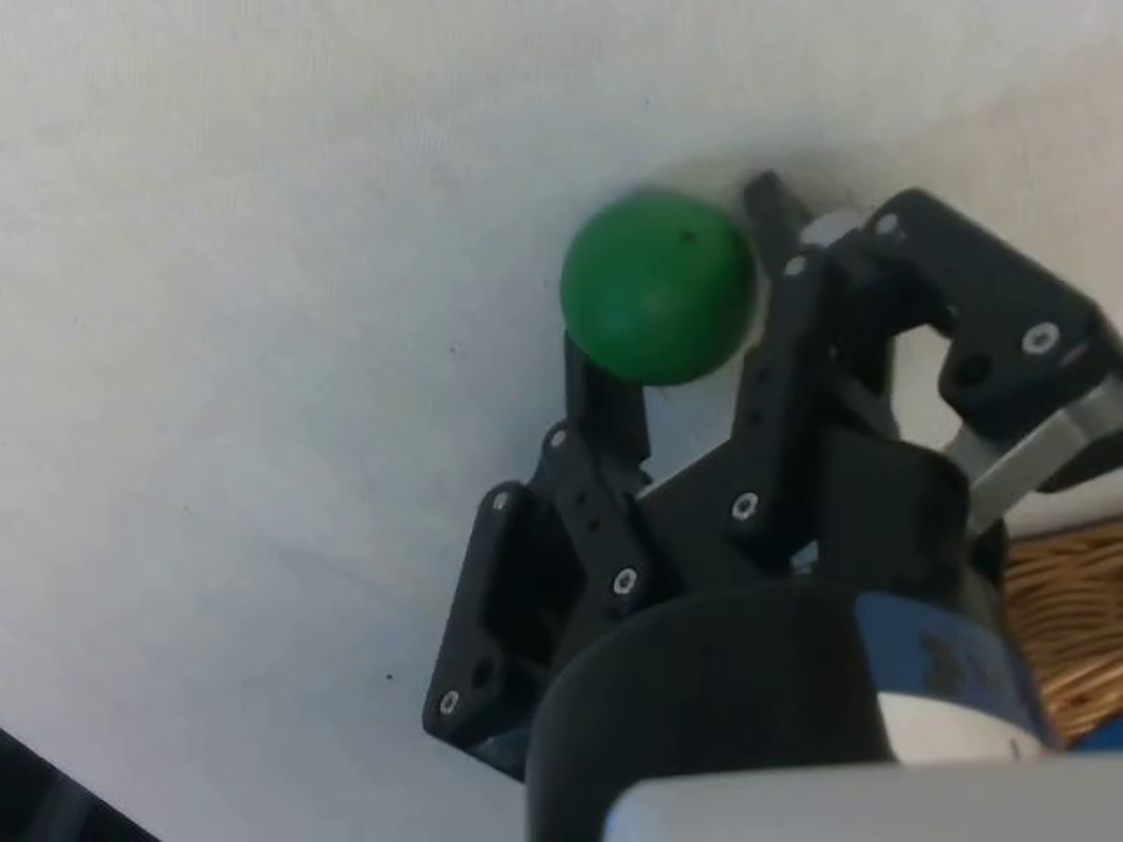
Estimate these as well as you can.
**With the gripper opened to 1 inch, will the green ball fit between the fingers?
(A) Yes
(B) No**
B

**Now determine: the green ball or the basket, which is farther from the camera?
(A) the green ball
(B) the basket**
B

